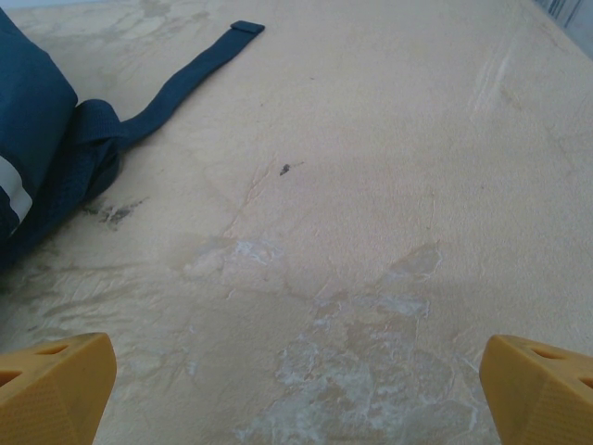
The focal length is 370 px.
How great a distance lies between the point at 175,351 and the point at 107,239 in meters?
0.073

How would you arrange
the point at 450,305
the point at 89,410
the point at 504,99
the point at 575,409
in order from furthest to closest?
the point at 504,99, the point at 450,305, the point at 89,410, the point at 575,409

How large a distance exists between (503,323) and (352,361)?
0.212 feet

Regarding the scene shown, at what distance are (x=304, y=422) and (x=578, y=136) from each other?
0.707ft

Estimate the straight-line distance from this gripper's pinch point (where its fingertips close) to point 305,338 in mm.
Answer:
58

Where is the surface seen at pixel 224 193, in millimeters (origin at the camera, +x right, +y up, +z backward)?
(-38, 15, -200)

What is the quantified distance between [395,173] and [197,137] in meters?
0.122

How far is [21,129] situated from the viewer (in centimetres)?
15.2

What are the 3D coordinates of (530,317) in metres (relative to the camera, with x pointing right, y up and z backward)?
(0.098, -0.040, -0.150)

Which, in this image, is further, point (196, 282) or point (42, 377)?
point (196, 282)

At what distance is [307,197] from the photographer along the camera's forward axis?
0.638ft

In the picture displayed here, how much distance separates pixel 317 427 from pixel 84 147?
0.561 ft

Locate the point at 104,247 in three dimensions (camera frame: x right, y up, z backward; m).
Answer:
(-0.096, -0.014, -0.183)

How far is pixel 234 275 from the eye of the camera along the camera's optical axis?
0.169m

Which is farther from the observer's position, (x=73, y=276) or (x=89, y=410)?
(x=73, y=276)

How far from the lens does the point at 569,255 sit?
6.49 inches

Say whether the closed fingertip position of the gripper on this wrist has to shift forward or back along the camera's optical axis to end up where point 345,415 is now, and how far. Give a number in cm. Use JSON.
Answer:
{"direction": "forward", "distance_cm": 3.9}

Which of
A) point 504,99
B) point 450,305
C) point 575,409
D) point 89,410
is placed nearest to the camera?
point 575,409

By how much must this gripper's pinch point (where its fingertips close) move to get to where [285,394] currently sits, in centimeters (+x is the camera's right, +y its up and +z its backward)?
(-0.4, -3.2, -4.4)

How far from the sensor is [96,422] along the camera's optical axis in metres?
0.089

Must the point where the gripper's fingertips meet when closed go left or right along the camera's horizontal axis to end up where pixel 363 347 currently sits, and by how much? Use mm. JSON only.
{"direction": "right", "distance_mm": 27}

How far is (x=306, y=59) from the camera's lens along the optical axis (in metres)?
0.272

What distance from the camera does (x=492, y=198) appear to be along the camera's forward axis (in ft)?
0.612

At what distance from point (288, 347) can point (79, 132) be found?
14.9cm

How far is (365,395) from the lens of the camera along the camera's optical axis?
0.136 metres

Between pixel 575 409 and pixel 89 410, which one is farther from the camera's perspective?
pixel 89 410

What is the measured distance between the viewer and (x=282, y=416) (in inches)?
5.27
